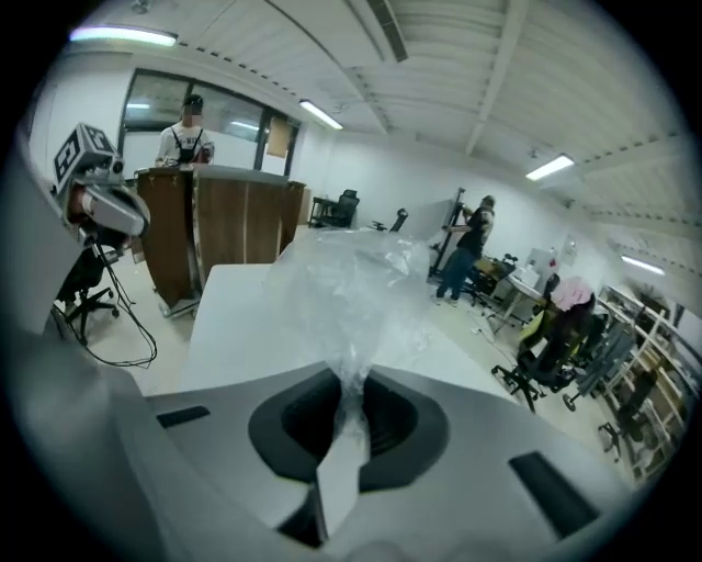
> Which one is closer to the lens, the spot at pixel (x=505, y=269) or the spot at pixel (x=450, y=246), in this image?
A: the spot at pixel (x=505, y=269) B: the spot at pixel (x=450, y=246)
A
> Which one is closer to the lens, the spot at pixel (x=420, y=369) or the spot at pixel (x=265, y=359), in this image?
A: the spot at pixel (x=265, y=359) B: the spot at pixel (x=420, y=369)
A
> Which one is closer to the lens, the spot at pixel (x=217, y=343) or the spot at pixel (x=387, y=137), in this image?
A: the spot at pixel (x=217, y=343) B: the spot at pixel (x=387, y=137)
A
